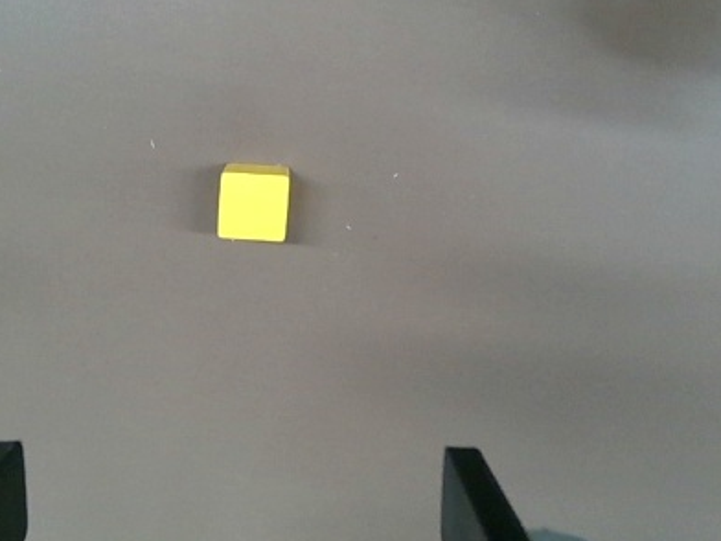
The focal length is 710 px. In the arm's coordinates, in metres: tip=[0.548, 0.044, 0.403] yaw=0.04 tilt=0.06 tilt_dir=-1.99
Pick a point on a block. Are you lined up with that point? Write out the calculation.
Block: pixel (252, 205)
Where the gripper would land: (280, 206)
Offset right in the picture ≈ -0.020 m
Offset up in the picture ≈ 0.002 m
Picture right, in the arm's axes = (cos(yaw), sin(yaw)) = (cos(0.04), sin(0.04)) = (0.999, 0.040)
Picture up, in the arm's axes = (-sin(yaw), cos(yaw)) = (-0.040, 0.999)
Move = offset right * picture right + offset up * picture up = -0.020 * (0.999, 0.040) + 0.002 * (-0.040, 0.999) = (-0.020, 0.001) m
New position = tip + move = (0.548, 0.044) + (-0.020, 0.001) = (0.528, 0.045) m
Length of the move = sqrt((-0.020)^2 + 0.001^2) = 0.02002 m
Lined up (within 0.02 m)? 0.02002 >= 0.02, so no
